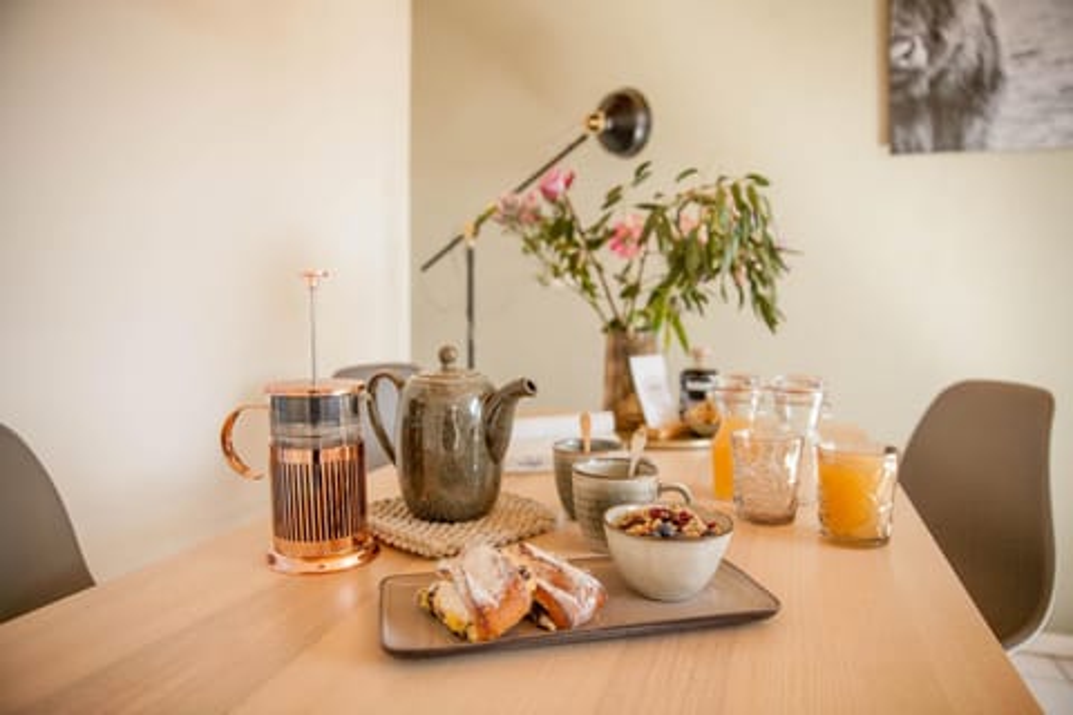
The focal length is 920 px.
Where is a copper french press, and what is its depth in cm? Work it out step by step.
Position in the image: (314, 470)
Endpoints: (305, 273), (323, 570)
Span in pixels = sqrt((323 - 305)^2 + (570 - 273)^2) = 298 px
Physical span ≈ 29.9 cm
Distance from the camera = focal length * physical span / span in pixels = 920 * 29.9 / 298 = 92.3 cm
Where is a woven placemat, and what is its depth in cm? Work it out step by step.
Position in the image: (459, 532)
Endpoints: (374, 530), (555, 521)
Span in pixels = sqrt((555 - 374)^2 + (530 - 521)^2) = 181 px
Physical span ≈ 20.1 cm
Distance from the camera = focal length * physical span / span in pixels = 920 * 20.1 / 181 = 102.2 cm
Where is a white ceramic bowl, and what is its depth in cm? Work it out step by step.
Position in the image: (667, 555)
Endpoints: (611, 553), (720, 557)
Span in pixels = sqrt((720 - 611)^2 + (557 - 553)^2) = 109 px
Physical span ≈ 9.8 cm
Distance from the camera = focal length * physical span / span in pixels = 920 * 9.8 / 109 = 82.7 cm
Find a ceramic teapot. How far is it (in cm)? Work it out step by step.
Position in the image: (448, 439)
Endpoints: (445, 519), (452, 347)
Span in pixels = sqrt((452 - 445)^2 + (519 - 347)^2) = 172 px
Physical span ≈ 19.1 cm
Distance from the camera = focal length * physical span / span in pixels = 920 * 19.1 / 172 = 102.2 cm
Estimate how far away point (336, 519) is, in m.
0.934
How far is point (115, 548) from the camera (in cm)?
147.4
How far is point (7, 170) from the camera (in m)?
1.245
